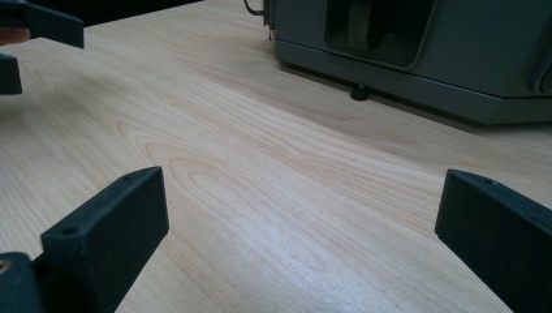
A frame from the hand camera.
- Is point (267, 124) or point (126, 287) the nearer one?
- point (126, 287)
- Of point (229, 80) and point (388, 215), which sits deeper in the scene?
- point (229, 80)
- Could you estimate how far point (401, 84) is from the camera?
- 0.332 metres
- What's the distance to point (60, 106) from the camera position?
- 0.374 metres
- Give me the range from the camera to point (81, 159).
- 0.286 metres
- Distance of point (81, 159) relative to point (229, 80)?
- 0.219 metres
